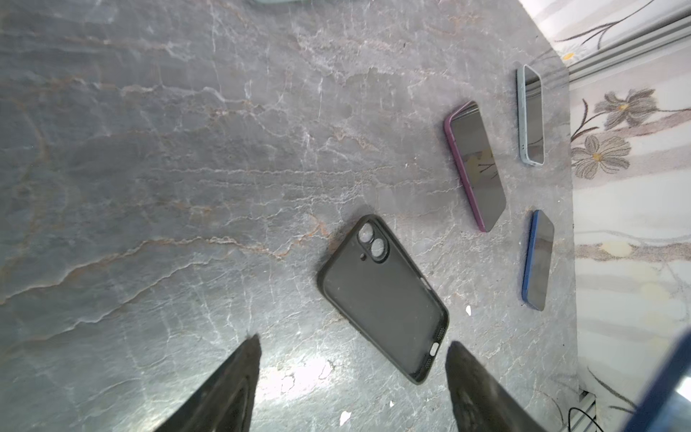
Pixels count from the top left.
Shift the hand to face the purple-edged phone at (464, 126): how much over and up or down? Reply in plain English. Needs 133mm to the right and 45mm up to point at the purple-edged phone at (464, 126).
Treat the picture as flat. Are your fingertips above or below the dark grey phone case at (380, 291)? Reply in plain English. In the picture, the fingertips are below the dark grey phone case at (380, 291).
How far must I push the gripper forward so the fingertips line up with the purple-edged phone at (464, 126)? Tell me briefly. Looks like 231mm.
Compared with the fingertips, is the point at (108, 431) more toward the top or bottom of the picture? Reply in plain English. The point at (108, 431) is closer to the bottom edge than the fingertips.
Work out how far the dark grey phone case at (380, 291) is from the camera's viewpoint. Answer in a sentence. I'd say 211mm.
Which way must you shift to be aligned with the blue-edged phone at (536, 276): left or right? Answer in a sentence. I'd say right.
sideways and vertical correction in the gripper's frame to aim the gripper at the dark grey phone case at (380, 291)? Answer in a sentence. The in-plane displacement from the gripper axis to the dark grey phone case at (380, 291) amounts to 25mm to the right and 65mm down.
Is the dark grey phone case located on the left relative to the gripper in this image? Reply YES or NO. NO
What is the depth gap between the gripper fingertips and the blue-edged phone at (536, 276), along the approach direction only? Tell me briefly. 236mm.
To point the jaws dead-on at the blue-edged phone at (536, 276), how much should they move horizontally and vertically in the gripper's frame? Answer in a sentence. In the gripper's frame, pointing the fingers straight at the blue-edged phone at (536, 276) calls for a shift of 294mm to the right and 169mm down.
